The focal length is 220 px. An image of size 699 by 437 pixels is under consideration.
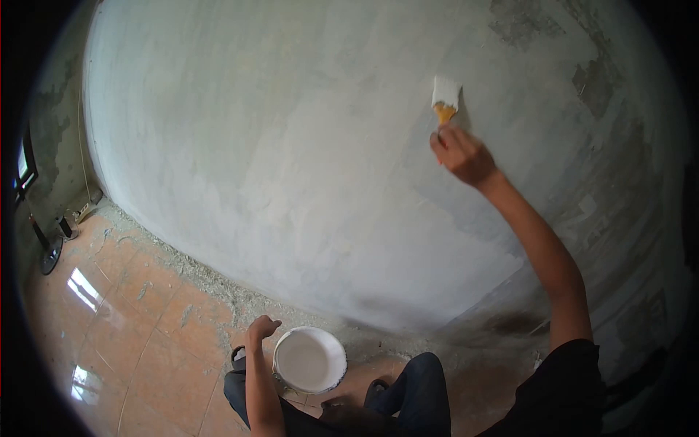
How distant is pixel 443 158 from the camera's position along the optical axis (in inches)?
12.49

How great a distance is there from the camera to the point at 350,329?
3.513 feet

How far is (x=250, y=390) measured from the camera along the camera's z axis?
1.048ft

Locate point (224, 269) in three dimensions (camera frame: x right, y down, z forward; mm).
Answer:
(-674, 278, 961)

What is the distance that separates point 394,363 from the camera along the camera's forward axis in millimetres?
978

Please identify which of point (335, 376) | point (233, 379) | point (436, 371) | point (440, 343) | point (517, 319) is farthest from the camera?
point (440, 343)

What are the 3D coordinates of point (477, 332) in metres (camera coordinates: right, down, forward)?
(0.681, 0.667, 1.005)

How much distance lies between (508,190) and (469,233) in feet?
0.988

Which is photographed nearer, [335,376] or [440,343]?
[335,376]

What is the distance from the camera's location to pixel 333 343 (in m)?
0.818

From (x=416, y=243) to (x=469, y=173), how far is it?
1.148 feet

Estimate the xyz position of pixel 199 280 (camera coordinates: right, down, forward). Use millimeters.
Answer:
(-821, 342, 906)

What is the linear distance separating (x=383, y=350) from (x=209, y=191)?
3.593 ft

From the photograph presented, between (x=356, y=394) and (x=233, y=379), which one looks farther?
(x=356, y=394)

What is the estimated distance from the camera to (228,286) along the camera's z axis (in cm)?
97.1

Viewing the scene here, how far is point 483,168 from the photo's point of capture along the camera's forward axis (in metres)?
0.304

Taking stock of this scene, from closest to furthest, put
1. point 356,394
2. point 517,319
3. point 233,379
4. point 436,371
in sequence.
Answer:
point 233,379, point 436,371, point 356,394, point 517,319

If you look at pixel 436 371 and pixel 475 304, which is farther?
pixel 475 304

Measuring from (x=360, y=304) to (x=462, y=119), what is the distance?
809mm

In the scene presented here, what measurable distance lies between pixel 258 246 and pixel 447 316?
34.12 inches

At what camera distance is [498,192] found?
30.9 centimetres

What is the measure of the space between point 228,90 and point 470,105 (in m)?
0.558

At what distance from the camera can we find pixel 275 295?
3.250 feet
